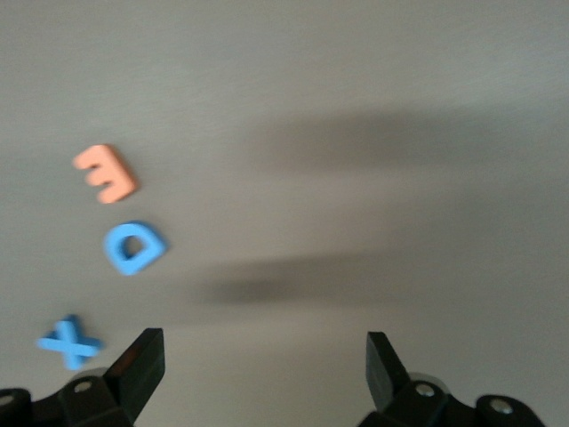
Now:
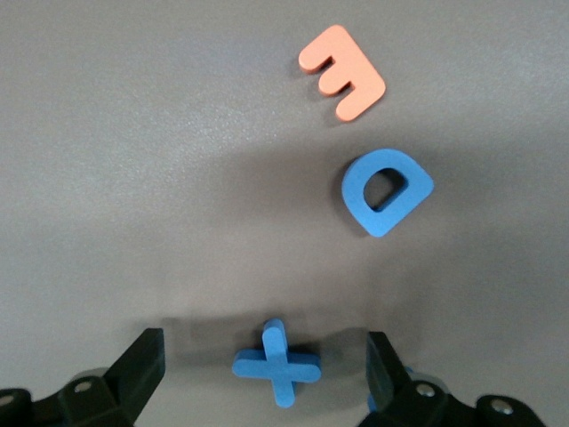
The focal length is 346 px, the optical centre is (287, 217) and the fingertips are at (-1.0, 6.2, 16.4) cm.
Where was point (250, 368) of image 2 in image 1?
[48, 344]
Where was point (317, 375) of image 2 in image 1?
[96, 352]
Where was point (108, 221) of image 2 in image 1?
out of view
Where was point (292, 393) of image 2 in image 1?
[77, 362]
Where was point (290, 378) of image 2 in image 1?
[76, 352]
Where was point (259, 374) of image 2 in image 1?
[54, 348]
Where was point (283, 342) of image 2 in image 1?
[70, 330]
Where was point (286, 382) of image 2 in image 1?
[74, 354]
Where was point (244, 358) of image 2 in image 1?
[45, 337]
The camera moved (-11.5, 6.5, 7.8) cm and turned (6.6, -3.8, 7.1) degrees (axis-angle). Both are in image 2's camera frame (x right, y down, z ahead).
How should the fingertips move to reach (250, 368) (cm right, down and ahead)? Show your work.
In image 1: (48, 344)
Lens distortion: small
With the camera's turn undone = (48, 344) rotated by (-6.6, 3.8, -7.1) degrees = (88, 413)
Parallax in x = 88 - 250 = -162 px
Pixels from centre = 88 - 287 = -199 px
Depth = (focal length * move right - pixels from centre * move ahead) / parallax = (346 * (-11.5) - (-199) * 7.8) / (-162) = (-3979 - (-1552.2)) / (-162) = -2426.8 / (-162) = 15.0 cm
Right of the camera = (x - centre x) * depth / focal length = (250 - 287) * 15.0 / 346 = -1.6 cm
Down from the camera = (y - centre y) * depth / focal length = (368 - 217) * 15.0 / 346 = 6.5 cm
From the fingertips = (right, down, depth) - fingertips = (-1.6, 6.5, 15.0) - (-1.0, 6.2, 16.4) = (-0.6, 0.3, -1.4) cm
Between the fingers? yes
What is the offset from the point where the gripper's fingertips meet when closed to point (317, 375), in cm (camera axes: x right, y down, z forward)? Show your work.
In image 1: (96, 352)
Lens distortion: small
With the camera's turn undone = (96, 352) rotated by (-6.6, 3.8, -7.1) degrees = (136, 417)
Parallax in x = 136 - 317 = -181 px
Pixels from centre = 136 - 287 = -151 px
Depth = (focal length * move right - pixels from centre * move ahead) / parallax = (346 * (-11.5) - (-151) * 7.8) / (-181) = (-3979 - (-1177.8)) / (-181) = -2801.2 / (-181) = 15.5 cm
Right of the camera = (x - centre x) * depth / focal length = (317 - 287) * 15.5 / 346 = 1.3 cm
Down from the camera = (y - centre y) * depth / focal length = (375 - 217) * 15.5 / 346 = 7.1 cm
From the fingertips = (right, down, depth) - fingertips = (1.3, 7.1, 15.5) - (-1.0, 6.2, 16.4) = (2.3, 0.9, -0.9) cm
Between the fingers? maybe
